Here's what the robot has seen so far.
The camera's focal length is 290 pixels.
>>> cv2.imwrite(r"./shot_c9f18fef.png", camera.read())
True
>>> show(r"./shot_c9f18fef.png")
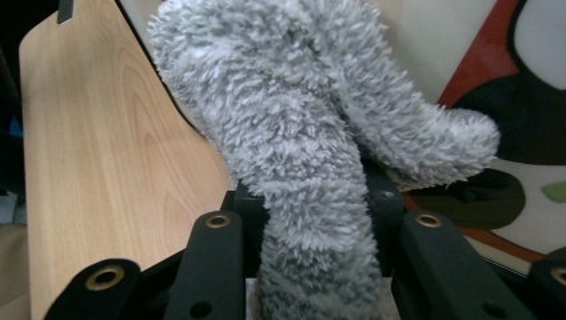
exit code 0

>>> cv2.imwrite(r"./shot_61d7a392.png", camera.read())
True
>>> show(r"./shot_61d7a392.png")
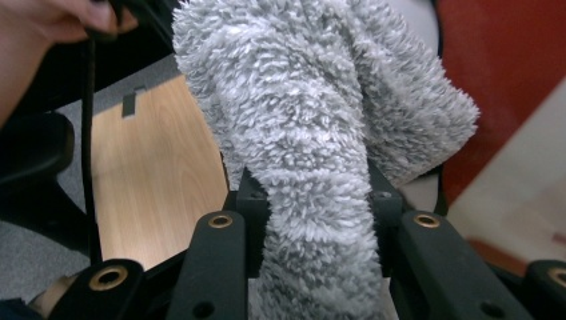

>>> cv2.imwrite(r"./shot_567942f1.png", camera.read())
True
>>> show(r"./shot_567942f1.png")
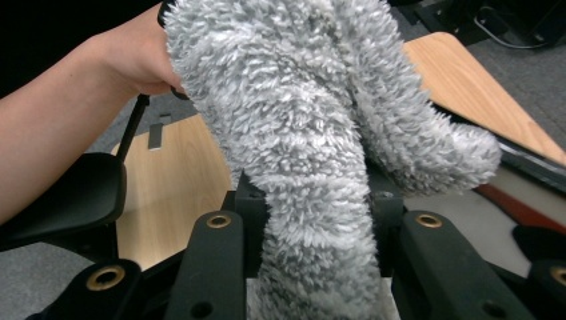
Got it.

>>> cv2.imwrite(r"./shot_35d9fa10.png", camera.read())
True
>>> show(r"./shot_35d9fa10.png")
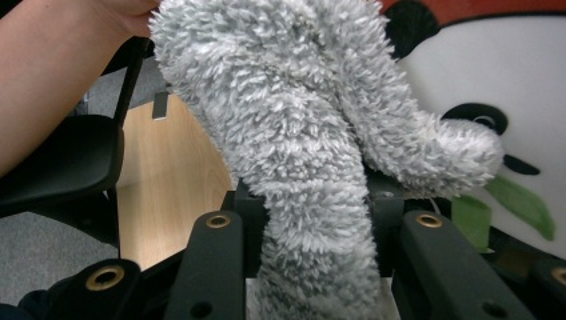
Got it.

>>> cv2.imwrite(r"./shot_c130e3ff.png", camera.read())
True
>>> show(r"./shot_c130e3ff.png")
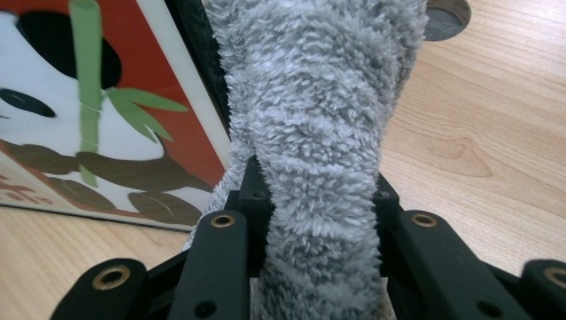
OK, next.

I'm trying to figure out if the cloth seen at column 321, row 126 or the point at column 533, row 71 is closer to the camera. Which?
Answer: cloth seen at column 321, row 126
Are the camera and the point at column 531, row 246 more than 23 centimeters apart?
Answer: no
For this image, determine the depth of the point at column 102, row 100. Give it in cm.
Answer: 11.5
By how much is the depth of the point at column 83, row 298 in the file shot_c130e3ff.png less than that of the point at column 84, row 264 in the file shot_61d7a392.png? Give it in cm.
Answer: 98.4
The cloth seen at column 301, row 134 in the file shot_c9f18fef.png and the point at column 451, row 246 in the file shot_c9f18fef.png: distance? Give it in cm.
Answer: 4.3
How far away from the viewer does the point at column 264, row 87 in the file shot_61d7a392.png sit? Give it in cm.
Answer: 7.6
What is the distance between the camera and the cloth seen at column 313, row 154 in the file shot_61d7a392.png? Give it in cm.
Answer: 7.5
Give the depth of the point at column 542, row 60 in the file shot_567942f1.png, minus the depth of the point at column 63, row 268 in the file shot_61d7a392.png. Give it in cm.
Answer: 19.0
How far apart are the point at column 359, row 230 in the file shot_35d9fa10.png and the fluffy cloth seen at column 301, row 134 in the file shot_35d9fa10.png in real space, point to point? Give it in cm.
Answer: 2.9
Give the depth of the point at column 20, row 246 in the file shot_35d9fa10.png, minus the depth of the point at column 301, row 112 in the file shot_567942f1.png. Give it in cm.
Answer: 100.6
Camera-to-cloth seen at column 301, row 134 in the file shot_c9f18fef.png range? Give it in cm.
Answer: 7.6
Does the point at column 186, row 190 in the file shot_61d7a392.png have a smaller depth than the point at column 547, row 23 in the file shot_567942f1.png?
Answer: yes
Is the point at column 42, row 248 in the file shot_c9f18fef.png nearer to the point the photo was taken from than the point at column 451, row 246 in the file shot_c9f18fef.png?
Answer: no
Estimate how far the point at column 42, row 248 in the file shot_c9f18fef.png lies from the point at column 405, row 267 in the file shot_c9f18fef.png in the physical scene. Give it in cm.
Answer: 26.8
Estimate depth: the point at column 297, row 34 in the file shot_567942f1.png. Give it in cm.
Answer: 7.5
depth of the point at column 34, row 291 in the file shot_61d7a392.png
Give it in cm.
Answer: 101.8
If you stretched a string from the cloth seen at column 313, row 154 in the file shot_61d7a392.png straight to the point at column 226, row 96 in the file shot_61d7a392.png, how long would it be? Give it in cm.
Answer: 2.8
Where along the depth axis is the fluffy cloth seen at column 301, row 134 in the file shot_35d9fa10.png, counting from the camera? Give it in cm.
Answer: 7.6
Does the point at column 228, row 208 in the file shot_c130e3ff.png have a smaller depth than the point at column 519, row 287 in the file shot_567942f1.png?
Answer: no
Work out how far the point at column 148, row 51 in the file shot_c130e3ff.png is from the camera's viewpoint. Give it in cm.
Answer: 9.2
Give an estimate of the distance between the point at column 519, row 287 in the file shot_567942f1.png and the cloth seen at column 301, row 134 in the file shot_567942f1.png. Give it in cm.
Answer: 5.8
